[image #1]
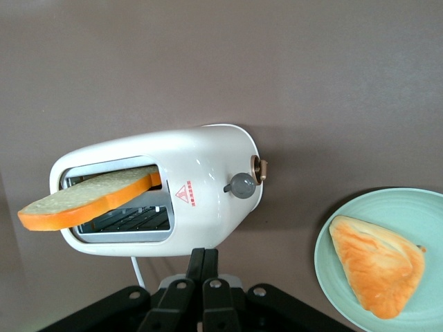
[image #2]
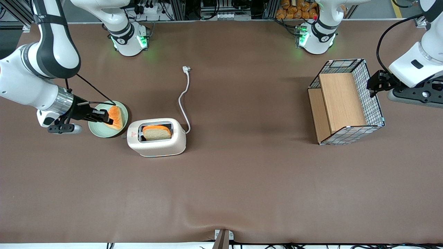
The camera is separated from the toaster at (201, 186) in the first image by 0.24 m.
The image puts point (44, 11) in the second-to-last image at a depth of 0.49 m.
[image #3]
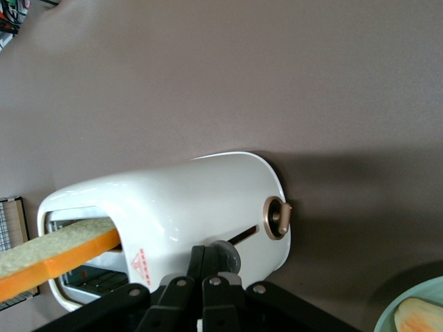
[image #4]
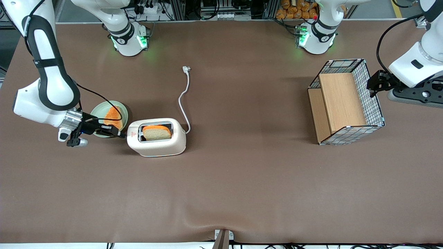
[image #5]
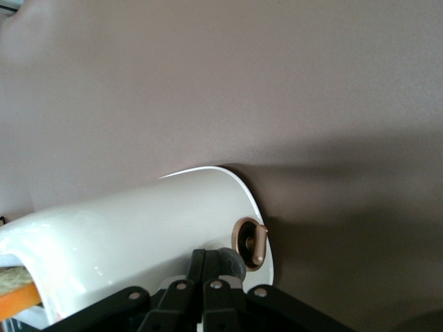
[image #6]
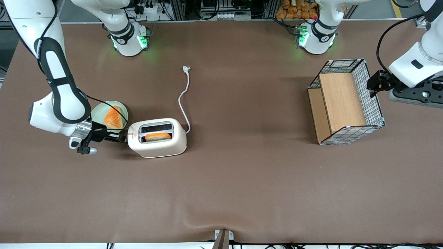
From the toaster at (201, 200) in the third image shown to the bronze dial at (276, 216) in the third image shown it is 0.09 m.
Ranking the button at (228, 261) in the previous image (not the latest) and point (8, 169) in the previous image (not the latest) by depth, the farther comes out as point (8, 169) in the previous image (not the latest).
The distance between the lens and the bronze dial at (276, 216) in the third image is 0.24 m.
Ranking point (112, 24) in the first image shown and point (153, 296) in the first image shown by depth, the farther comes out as point (112, 24) in the first image shown.
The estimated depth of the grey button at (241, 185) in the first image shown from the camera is 0.24 m.
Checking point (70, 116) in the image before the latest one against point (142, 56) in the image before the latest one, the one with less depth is point (142, 56) in the image before the latest one.
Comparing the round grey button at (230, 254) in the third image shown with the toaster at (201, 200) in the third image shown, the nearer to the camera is the round grey button.
